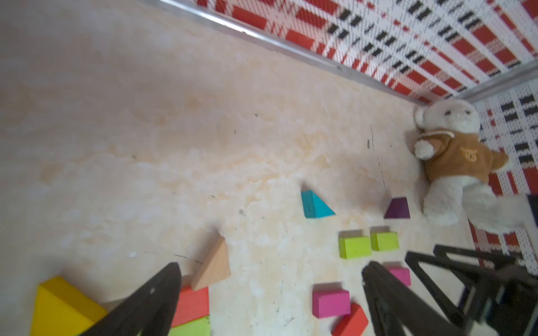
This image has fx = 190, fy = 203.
If the gripper heads right from where it is now, is it moving away from the magenta block @ (331,303)? No.
Direction in the image for moving the red wooden block @ (193,302) to the blue wooden block @ (316,209)? Answer up or down. Up.
I need the blue wooden block @ (316,209) at the red wooden block @ (193,302). Do I move it left or right in the picture? Left.
To be placed on the magenta block @ (331,303), does the blue wooden block @ (316,209) have to go down or up in the frame? Down.
